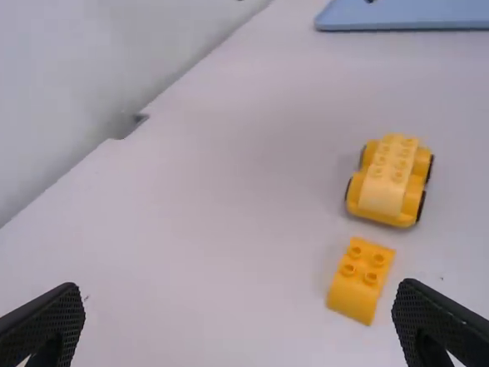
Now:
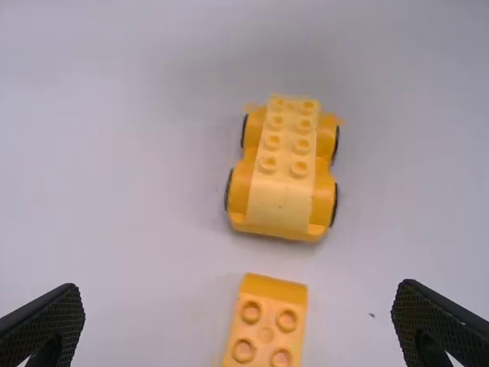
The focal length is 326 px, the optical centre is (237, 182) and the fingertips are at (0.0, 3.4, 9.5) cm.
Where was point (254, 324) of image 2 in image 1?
[356, 258]
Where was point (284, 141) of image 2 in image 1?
[388, 160]
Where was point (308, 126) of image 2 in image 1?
[407, 152]
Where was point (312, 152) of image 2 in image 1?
[408, 168]
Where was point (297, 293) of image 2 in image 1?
[387, 250]
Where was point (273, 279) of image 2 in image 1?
[372, 240]
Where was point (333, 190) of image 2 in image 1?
[420, 194]
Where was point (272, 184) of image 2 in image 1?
[377, 184]
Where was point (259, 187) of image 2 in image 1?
[367, 186]
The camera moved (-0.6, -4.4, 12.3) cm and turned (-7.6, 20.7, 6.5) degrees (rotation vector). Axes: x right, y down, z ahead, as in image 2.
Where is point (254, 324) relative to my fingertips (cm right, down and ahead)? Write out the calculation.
Match in image 1: (356, 258)
Lens distortion: small
Without the rotation = (356, 258) rotated by (7.6, -20.7, -6.5) degrees = (237, 204)
Shift in y = 204 - 324 = -120 px
Pixels from centre = 204 - 182 = 22 px
Depth = (focal length * move down - pixels from centre * move ahead) / shift = (326 * (-4.4) - 22 * 12.3) / (-120) = (-1434.4 - 270.6) / (-120) = -1705 / (-120) = 14.2 cm
Right of the camera = (x - centre x) * depth / focal length = (254 - 237) * 14.2 / 326 = 0.7 cm
Down from the camera = (y - centre y) * depth / focal length = (324 - 182) * 14.2 / 326 = 6.2 cm
Offset = (right, down, depth) - fingertips = (0.7, 6.2, 14.2) - (0.0, 3.4, 9.5) = (0.7, 2.8, 4.7) cm
Between the fingers? no
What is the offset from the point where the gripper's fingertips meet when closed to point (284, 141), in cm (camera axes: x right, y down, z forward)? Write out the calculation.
Match in image 1: (388, 160)
Lens distortion: small
Without the rotation = (388, 160) rotated by (7.6, -20.7, -6.5) degrees = (257, 110)
Shift in y = 110 - 141 = -31 px
Pixels from centre = 110 - 182 = -72 px
Depth = (focal length * move down - pixels from centre * move ahead) / shift = (326 * (-4.4) - (-72) * 12.3) / (-31) = (-1434.4 - (-885.6)) / (-31) = -548.8 / (-31) = 17.7 cm
Right of the camera = (x - centre x) * depth / focal length = (284 - 237) * 17.7 / 326 = 2.6 cm
Down from the camera = (y - centre y) * depth / focal length = (141 - 182) * 17.7 / 326 = -2.2 cm
Offset = (right, down, depth) - fingertips = (2.6, -2.2, 17.7) - (0.0, 3.4, 9.5) = (2.6, -5.6, 8.2) cm
Between the fingers? no
